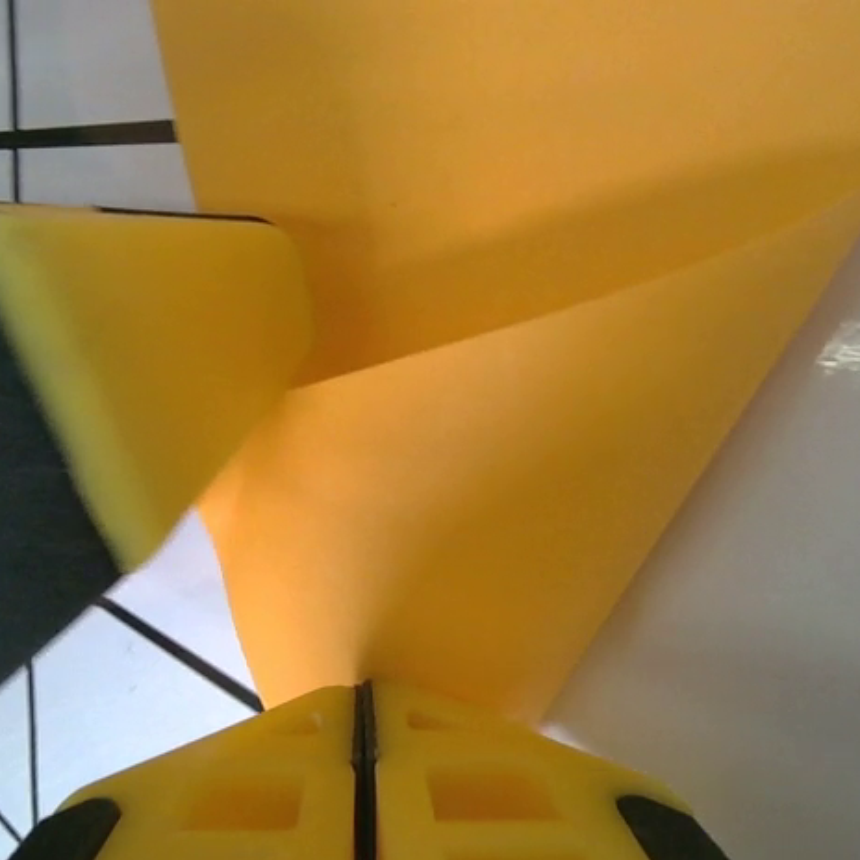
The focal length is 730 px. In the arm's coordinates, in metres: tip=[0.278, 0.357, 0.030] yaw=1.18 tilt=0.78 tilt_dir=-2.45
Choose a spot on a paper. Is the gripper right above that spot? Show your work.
Paper: pixel (536, 371)
Where the gripper would land: (415, 694)
Offset right in the image ≈ 0.017 m
Offset up in the image ≈ 0.044 m
Image right, in the arm's axes = (cos(yaw), sin(yaw)) = (cos(1.18), sin(1.18)) = (0.381, 0.925)
Image up, in the arm's axes = (-sin(yaw), cos(yaw)) = (-0.925, 0.381)
Move = offset right × image right + offset up × image up = 0.017 × (0.381, 0.925) + 0.044 × (-0.925, 0.381) = (-0.034, 0.032) m
Goal = tip + move = (0.278, 0.357) + (-0.034, 0.032) = (0.244, 0.389) m
Length of the move = √((-0.034)² + 0.032²) = 0.047 m
Lined up (within 0.02 m)? 0.047 ≥ 0.02, so no
